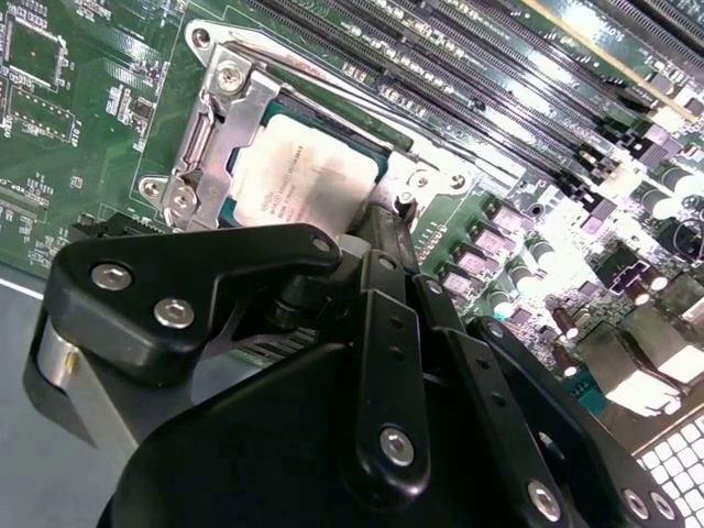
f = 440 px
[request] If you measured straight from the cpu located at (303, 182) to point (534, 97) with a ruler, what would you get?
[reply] 7.9 centimetres
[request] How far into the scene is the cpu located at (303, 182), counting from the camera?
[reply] 14.9 centimetres
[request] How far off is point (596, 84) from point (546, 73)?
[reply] 1.7 centimetres
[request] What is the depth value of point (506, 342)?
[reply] 11.9 centimetres
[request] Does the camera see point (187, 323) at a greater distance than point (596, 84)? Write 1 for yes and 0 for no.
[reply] 0
